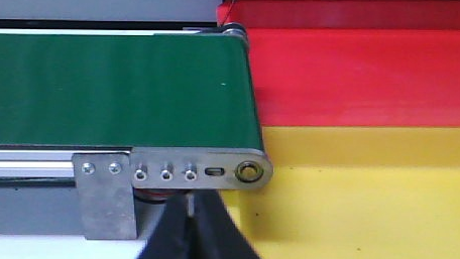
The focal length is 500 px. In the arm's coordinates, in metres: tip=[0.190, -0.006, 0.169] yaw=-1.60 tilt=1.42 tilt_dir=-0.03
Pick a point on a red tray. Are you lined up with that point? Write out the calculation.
Red tray: pixel (336, 61)
Going straight down, the gripper lands: below the picture
Gap right in the picture ≈ 0.144 m
Gap up in the picture ≈ 0.380 m
Picture right, in the arm's axes = (cos(yaw), sin(yaw)) = (cos(-1.60), sin(-1.60)) = (-0.029, -1.000)
Picture up, in the arm's axes = (-sin(yaw), cos(yaw)) = (1.000, -0.029)
Move = gap right × picture right + gap up × picture up = 0.144 × (-0.029, -1.000) + 0.380 × (1.000, -0.029) = (0.376, -0.155) m
New position = tip + move = (0.190, -0.006) + (0.376, -0.155) = (0.566, -0.161) m
Length of the move = √(0.376² + (-0.155)²) = 0.407 m
Lined up (within 0.02 m)? 0.407 ≥ 0.02, so no
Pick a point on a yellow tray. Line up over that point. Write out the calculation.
Yellow tray: pixel (383, 224)
Going straight down, the gripper lands: below the picture
Gap right in the picture ≈ 0.119 m
Gap up in the picture ≈ 0.158 m
Picture right, in the arm's axes = (cos(yaw), sin(yaw)) = (cos(-1.60), sin(-1.60)) = (-0.029, -1.000)
Picture up, in the arm's axes = (-sin(yaw), cos(yaw)) = (1.000, -0.029)
Move = gap right × picture right + gap up × picture up = 0.119 × (-0.029, -1.000) + 0.158 × (1.000, -0.029) = (0.155, -0.124) m
New position = tip + move = (0.190, -0.006) + (0.155, -0.124) = (0.345, -0.130) m
Length of the move = √(0.155² + (-0.124)²) = 0.198 m
Already lined up (within 0.02 m)? 0.198 ≥ 0.02, so no
